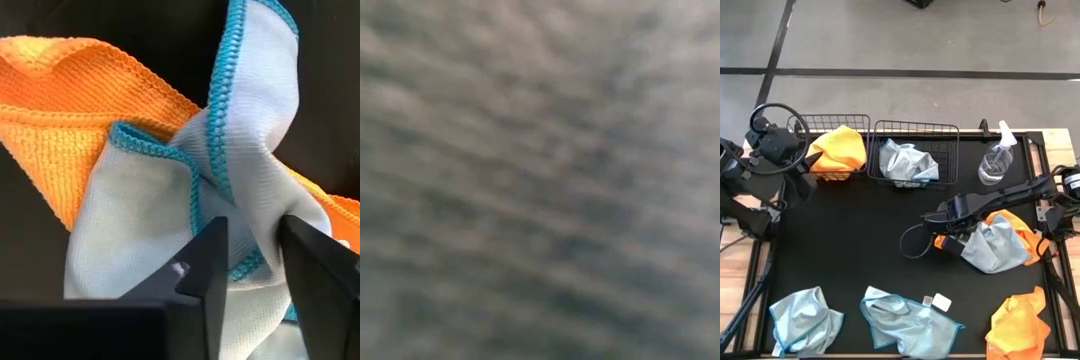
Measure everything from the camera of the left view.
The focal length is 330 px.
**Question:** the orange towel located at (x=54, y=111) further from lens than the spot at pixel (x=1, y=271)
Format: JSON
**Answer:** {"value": false}

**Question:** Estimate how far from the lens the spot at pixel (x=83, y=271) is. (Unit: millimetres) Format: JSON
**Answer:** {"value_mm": 121}

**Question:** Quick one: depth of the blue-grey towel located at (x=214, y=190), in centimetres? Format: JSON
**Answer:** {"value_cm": 11.2}

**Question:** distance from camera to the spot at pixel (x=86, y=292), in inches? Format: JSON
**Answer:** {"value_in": 4.7}

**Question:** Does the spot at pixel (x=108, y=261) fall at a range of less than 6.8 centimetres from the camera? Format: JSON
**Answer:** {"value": false}

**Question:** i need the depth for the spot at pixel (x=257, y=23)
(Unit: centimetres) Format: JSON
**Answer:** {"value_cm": 10.6}

